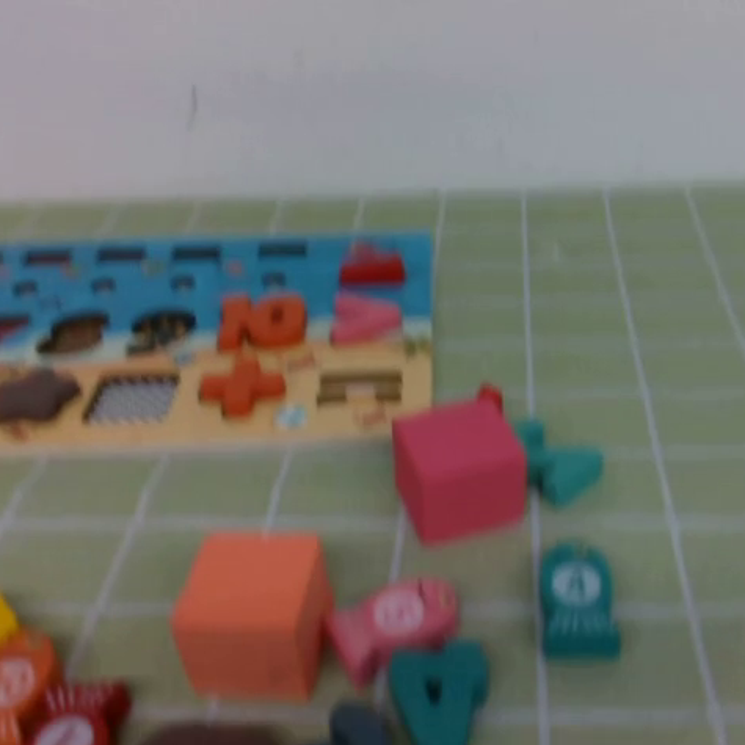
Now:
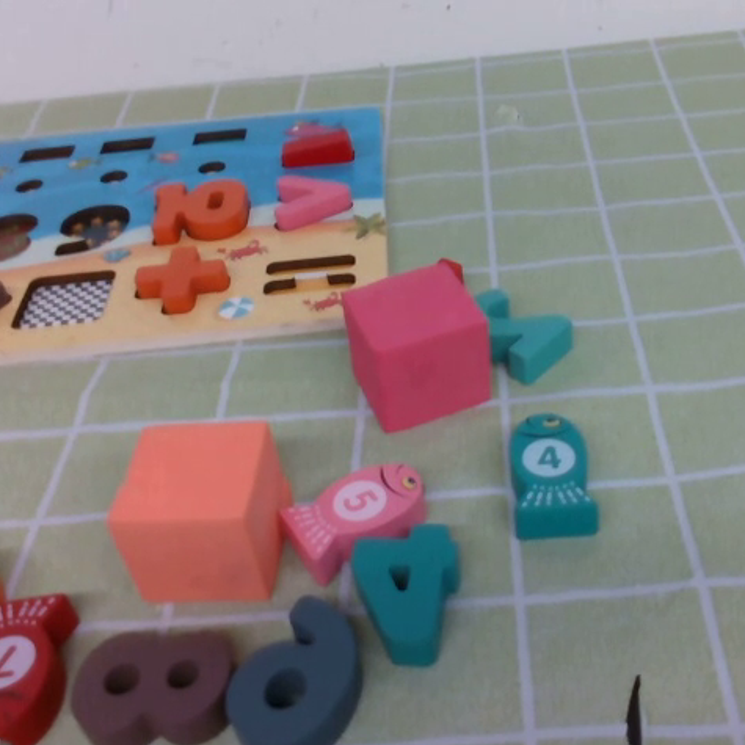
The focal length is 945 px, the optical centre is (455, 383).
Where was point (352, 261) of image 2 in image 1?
[398, 377]
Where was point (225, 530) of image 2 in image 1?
[276, 633]
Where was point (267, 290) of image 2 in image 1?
[319, 401]
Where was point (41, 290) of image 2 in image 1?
[111, 386]
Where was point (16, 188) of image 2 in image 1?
[90, 286]
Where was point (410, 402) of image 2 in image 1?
[449, 519]
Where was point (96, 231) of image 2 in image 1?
[163, 331]
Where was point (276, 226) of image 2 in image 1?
[331, 341]
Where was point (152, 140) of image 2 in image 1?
[219, 249]
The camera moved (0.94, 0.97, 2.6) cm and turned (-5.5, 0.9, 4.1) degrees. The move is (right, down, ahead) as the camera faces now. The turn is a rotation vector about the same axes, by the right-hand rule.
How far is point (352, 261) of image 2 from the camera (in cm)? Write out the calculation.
Same point in image 1: (398, 377)
Lens distortion: small
Corrected for the turn = (398, 377) rotated by (5.5, -0.9, -4.1) degrees = (379, 291)
Disparity in y = 291 - 261 = 30 px
Pixels from centre = 291 - 383 = -92 px
Depth = (focal length · move down - pixels from centre · move ahead) / disparity = (945 · 0.97 - (-92) · 2.6) / 30 = (916.65 - (-239.2)) / 30 = 1155.85 / 30 = 38.5 cm
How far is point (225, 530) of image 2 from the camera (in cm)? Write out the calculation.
Same point in image 1: (276, 633)
Lens distortion: small
Corrected for the turn = (276, 633) rotated by (5.5, -0.9, -4.1) degrees = (279, 551)
Disparity in x = 279 - 225 = 54 px
Pixels from centre = 279 - 455 = -176 px
Depth = (focal length · move right - pixels from centre · move ahead) / disparity = (945 · 0.94 - (-176) · 2.6) / 54 = (888.3 - (-457.6)) / 54 = 1345.9 / 54 = 24.9 cm
